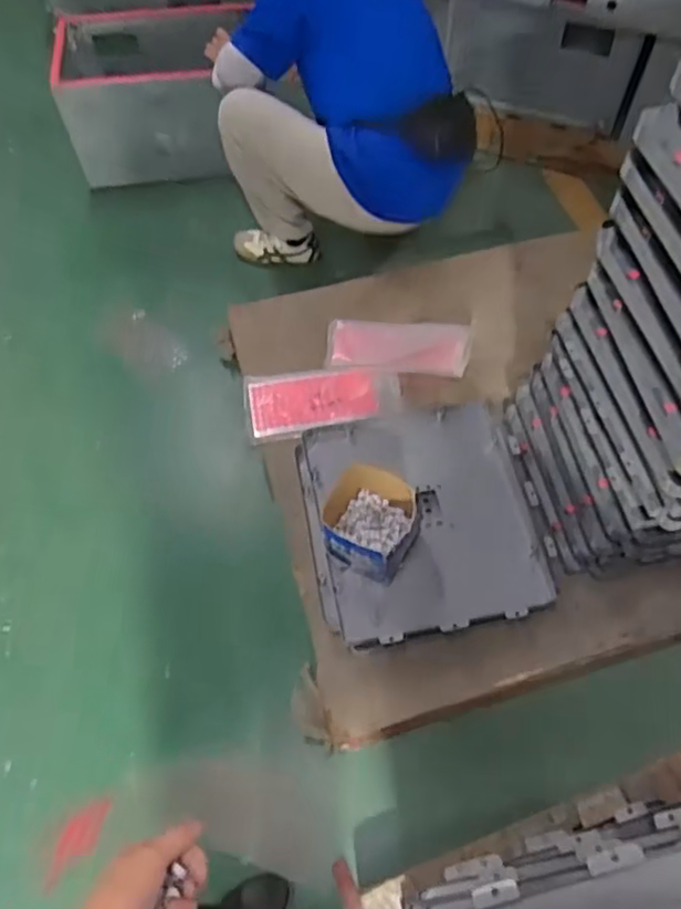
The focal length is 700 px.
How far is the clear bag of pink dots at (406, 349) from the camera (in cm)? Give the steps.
Opposite edges: (327, 342), (470, 352)
Actual size: about 31.7 cm
Size in pixels = sqrt((470 - 327)^2 + (352 - 342)^2) = 143 px
Distance from the camera = focal length * actual size / size in pixels = 700 * 31.7 / 143 = 155.2 cm
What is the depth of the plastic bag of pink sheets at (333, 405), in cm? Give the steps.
Opposite edges: (246, 410), (400, 393)
Actual size: about 33.1 cm
Size in pixels = sqrt((400 - 246)^2 + (410 - 393)^2) = 155 px
Distance from the camera = focal length * actual size / size in pixels = 700 * 33.1 / 155 = 149.5 cm
